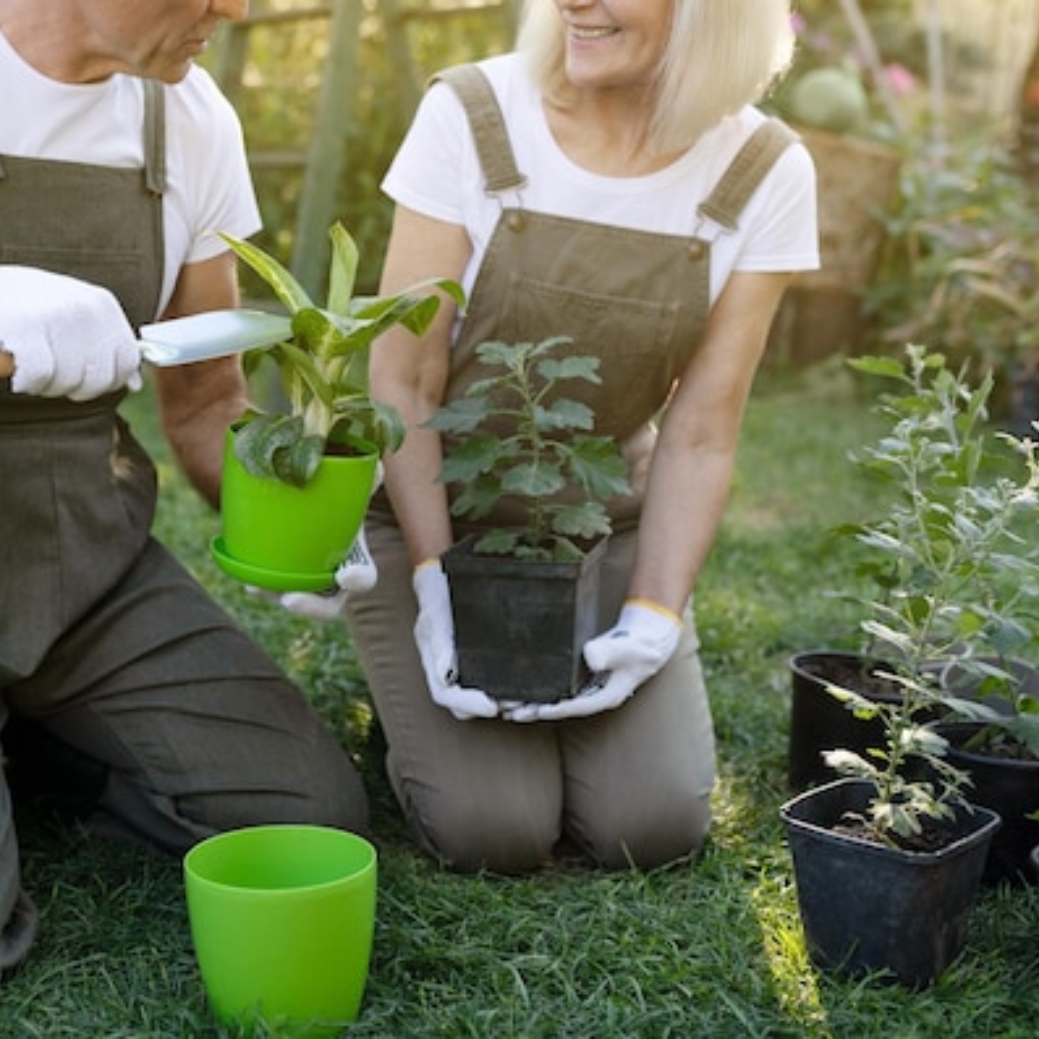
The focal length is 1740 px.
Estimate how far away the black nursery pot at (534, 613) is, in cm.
211.5
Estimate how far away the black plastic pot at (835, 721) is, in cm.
235.2
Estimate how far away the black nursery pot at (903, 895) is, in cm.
184.1
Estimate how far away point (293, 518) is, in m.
1.963
